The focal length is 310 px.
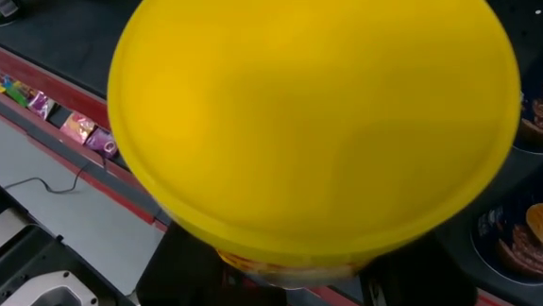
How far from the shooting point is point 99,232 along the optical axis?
4.060 ft

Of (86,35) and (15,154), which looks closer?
(86,35)

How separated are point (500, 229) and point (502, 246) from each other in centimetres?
1.1

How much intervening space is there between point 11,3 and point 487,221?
697 millimetres

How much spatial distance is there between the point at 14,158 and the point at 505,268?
1.85m

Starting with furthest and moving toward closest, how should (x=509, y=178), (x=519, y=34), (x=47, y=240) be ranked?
(x=47, y=240) > (x=519, y=34) > (x=509, y=178)

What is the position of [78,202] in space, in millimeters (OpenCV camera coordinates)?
(-831, 215, 1309)

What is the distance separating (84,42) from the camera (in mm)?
458

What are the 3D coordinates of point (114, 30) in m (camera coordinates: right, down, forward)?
(-0.240, -0.187, 0.467)

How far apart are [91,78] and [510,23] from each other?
1.731 feet

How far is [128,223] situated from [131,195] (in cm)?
11.5

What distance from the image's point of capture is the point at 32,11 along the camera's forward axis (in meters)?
0.51

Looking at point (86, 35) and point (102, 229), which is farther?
point (102, 229)

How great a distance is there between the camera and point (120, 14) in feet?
1.60

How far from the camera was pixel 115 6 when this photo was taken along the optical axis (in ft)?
1.65

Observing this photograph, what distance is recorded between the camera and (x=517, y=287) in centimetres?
24.1

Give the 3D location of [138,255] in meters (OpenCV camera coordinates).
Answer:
(-0.515, 0.397, 1.181)

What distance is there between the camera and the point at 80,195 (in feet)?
4.34

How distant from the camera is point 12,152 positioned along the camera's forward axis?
145.7 centimetres

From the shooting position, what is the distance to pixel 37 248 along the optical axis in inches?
17.64

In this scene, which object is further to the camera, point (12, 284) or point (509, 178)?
point (12, 284)

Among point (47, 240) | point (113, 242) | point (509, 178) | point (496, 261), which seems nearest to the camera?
point (496, 261)

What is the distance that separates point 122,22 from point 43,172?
1.26 m
